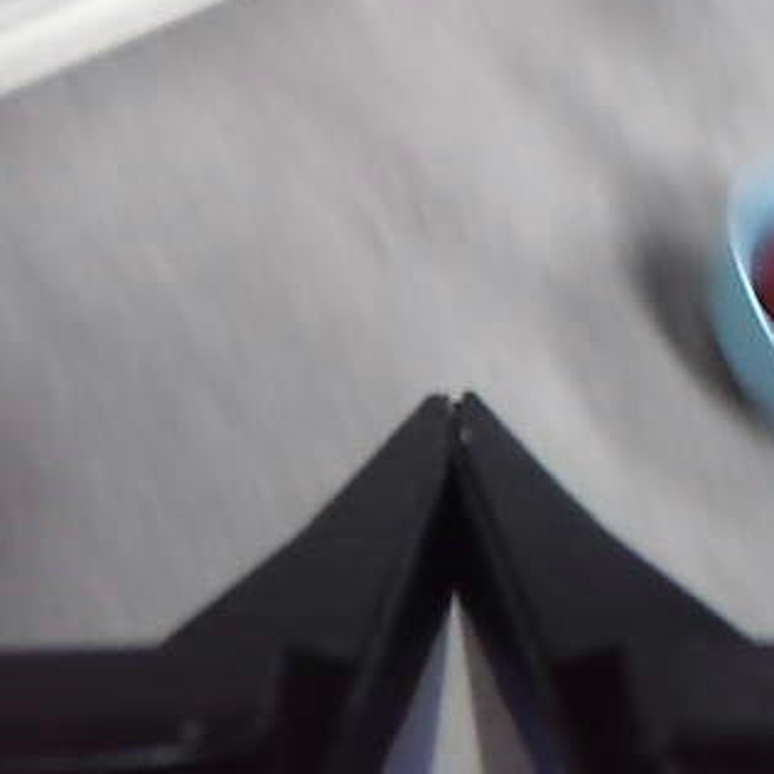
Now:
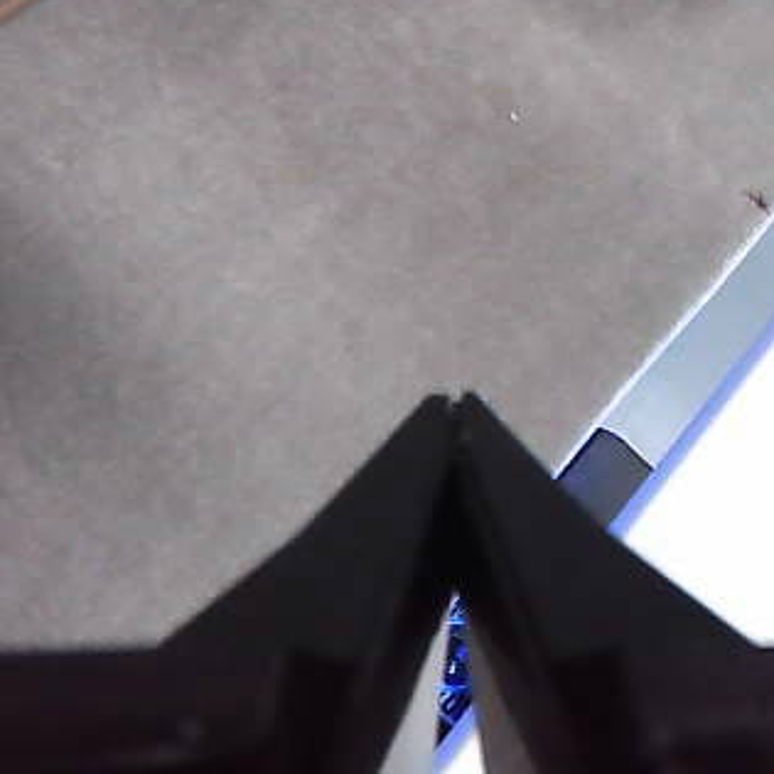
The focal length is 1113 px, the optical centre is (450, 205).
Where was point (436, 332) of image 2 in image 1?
out of view
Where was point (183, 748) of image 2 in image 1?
on the gripper
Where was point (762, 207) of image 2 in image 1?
out of view
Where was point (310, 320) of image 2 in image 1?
out of view
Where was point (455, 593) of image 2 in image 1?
on the gripper
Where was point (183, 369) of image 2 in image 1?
out of view
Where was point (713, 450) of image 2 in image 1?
out of view
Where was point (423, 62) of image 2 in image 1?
hidden
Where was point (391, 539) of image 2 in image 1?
on the gripper
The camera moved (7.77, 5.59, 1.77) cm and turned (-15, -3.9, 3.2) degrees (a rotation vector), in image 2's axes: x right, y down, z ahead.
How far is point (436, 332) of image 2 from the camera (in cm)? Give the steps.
Match in image 1: out of view, so can't triangulate
Depth by eye ≈ 36.8 cm
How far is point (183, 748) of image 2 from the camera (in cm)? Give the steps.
Match in image 1: it moves with the camera, so can't triangulate
Depth by eye ≈ 5.2 cm
